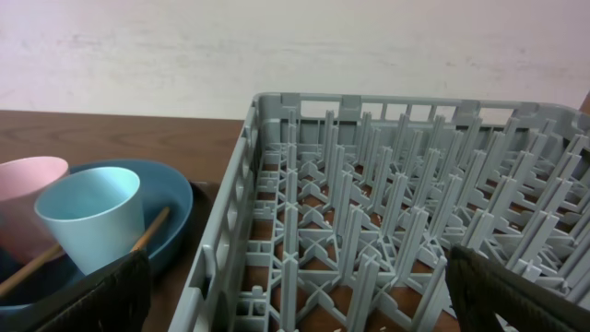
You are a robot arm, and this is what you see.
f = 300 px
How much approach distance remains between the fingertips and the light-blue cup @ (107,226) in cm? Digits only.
12.2
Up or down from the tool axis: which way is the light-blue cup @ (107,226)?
down
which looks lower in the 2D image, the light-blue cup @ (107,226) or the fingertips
The fingertips.
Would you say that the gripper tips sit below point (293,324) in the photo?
No.
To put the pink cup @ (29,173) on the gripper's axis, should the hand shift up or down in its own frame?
down
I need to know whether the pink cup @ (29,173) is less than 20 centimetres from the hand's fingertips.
No.
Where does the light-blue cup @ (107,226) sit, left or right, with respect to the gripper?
left
